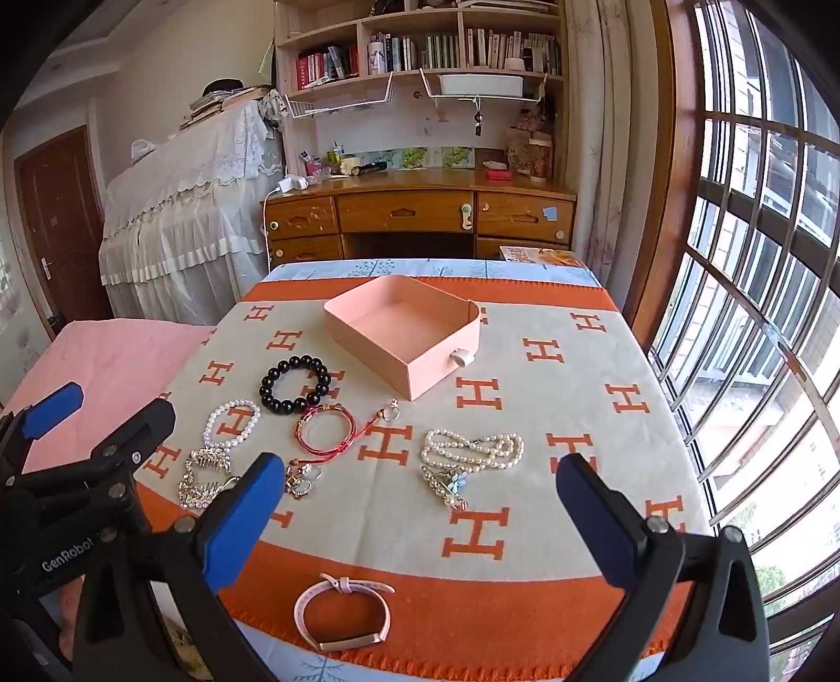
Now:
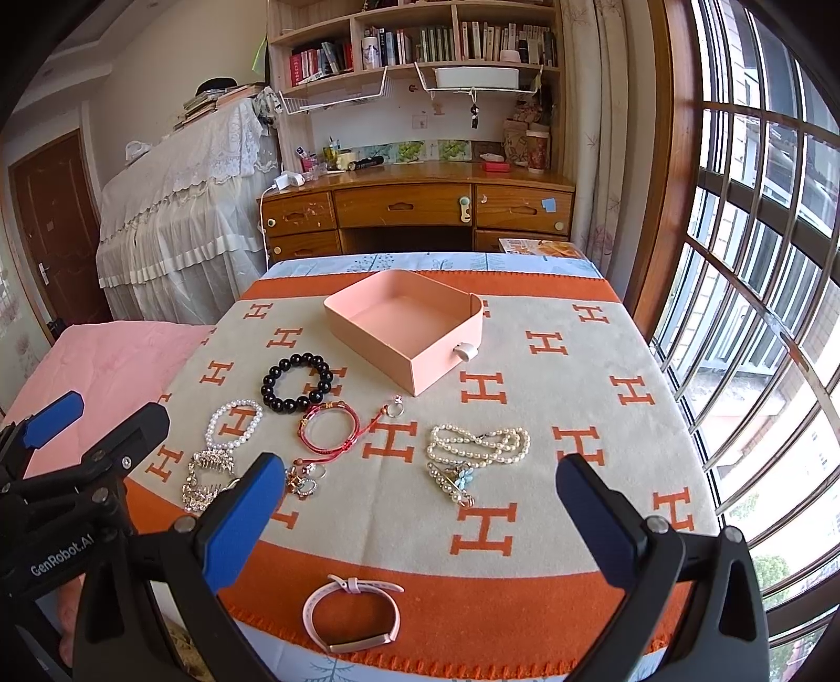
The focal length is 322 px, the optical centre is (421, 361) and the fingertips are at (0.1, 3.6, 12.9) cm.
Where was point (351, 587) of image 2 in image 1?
[343, 586]
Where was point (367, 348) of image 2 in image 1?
[365, 352]
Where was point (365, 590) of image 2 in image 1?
[356, 589]
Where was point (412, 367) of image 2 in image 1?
[409, 372]
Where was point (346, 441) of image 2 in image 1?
[342, 443]
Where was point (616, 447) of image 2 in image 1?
[609, 456]
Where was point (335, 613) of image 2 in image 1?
[326, 612]
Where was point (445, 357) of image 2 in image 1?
[442, 362]
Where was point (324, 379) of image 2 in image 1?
[322, 382]
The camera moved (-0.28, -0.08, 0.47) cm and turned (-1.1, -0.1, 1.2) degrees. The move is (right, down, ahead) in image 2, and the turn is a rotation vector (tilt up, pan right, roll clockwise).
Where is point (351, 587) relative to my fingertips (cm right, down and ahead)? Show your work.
Same point in image 1: (343, 586)
Lens distortion: too large to triangulate
Depth ~ 17.8 cm
Right of the camera ~ -4.8 cm
Down from the camera ~ 15.6 cm
Offset = (right, down, depth) - fingertips = (-4.8, 15.6, 17.8) - (0.1, 3.6, 12.9) = (-4.9, 12.0, 4.9) cm
Between the fingers? no
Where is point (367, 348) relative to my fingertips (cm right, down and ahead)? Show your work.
Same point in image 1: (365, 352)
Lens distortion: small
Corrected for the turn = (365, 352) rotated by (1.1, 0.1, -1.2) degrees = (365, 347)
Parallax in x = 365 - 367 = -2 px, too small to triangulate
Depth ~ 35.2 cm
Right of the camera = (x - centre x) * depth / focal length = (367 - 421) * 35.2 / 322 = -5.9 cm
Down from the camera = (y - centre y) * depth / focal length = (348 - 361) * 35.2 / 322 = -1.4 cm
Offset = (right, down, depth) - fingertips = (-5.9, -1.4, 35.2) - (0.1, 3.6, 12.9) = (-6.0, -5.0, 22.3) cm
Between the fingers? no
